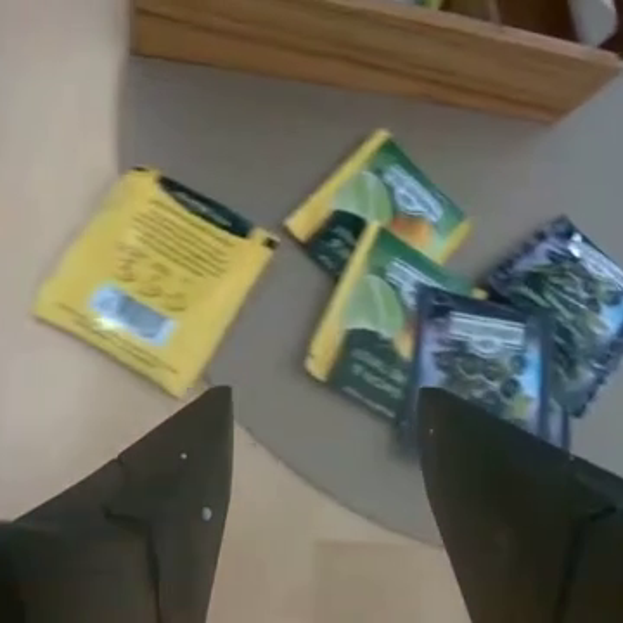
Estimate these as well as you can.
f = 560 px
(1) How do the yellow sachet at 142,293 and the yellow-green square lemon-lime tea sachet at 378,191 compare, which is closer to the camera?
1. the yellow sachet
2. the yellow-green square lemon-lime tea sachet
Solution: 1
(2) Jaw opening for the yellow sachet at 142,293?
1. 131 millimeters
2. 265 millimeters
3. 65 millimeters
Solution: 3
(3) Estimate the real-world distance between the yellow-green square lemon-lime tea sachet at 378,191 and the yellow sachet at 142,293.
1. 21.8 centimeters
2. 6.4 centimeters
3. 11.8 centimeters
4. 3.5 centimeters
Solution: 3
